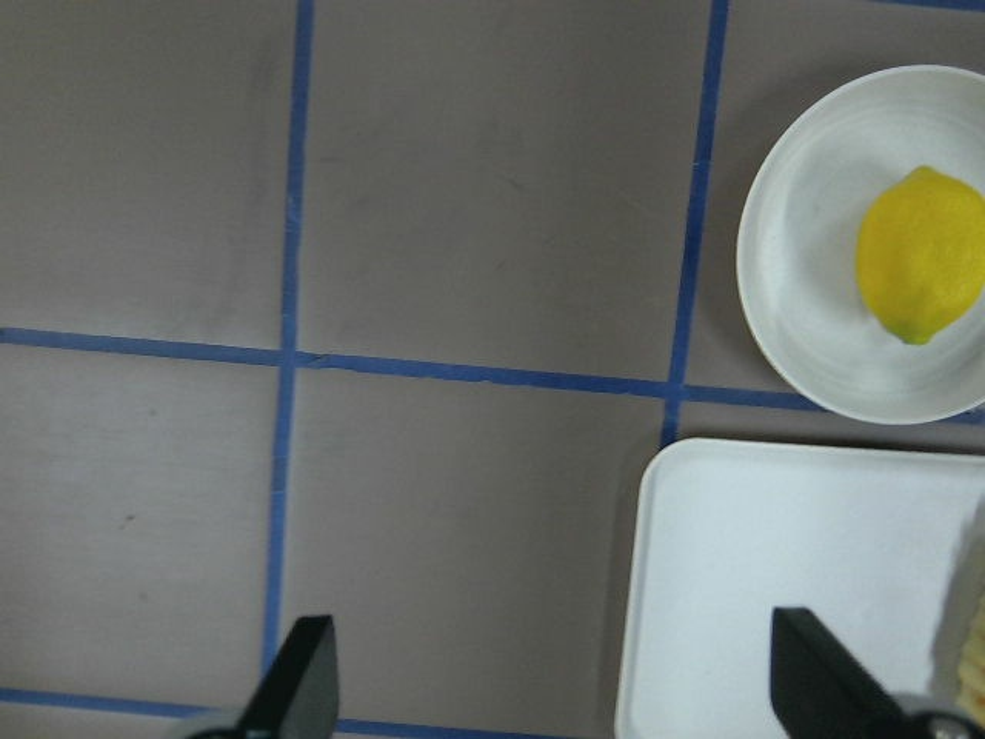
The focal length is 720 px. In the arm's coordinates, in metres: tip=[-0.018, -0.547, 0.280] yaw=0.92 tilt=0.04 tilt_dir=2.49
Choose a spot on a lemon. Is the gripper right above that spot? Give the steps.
Lemon: pixel (921, 234)
Spot straight below the gripper: (516, 429)
Gap right in the image ≈ 0.212 m
Gap up in the image ≈ 0.108 m
Image right, in the arm's axes = (cos(yaw), sin(yaw)) = (cos(0.92), sin(0.92)) = (0.606, 0.796)
Image up, in the arm's axes = (-sin(yaw), cos(yaw)) = (-0.796, 0.606)
Move = gap right × image right + gap up × image up = 0.212 × (0.606, 0.796) + 0.108 × (-0.796, 0.606) = (0.043, 0.234) m
Target = tip + move = (-0.018, -0.547) + (0.043, 0.234) = (0.025, -0.313) m
Length of the move = √(0.043² + 0.234²) = 0.238 m
Lined up (within 0.02 m)? 0.238 ≥ 0.02, so no
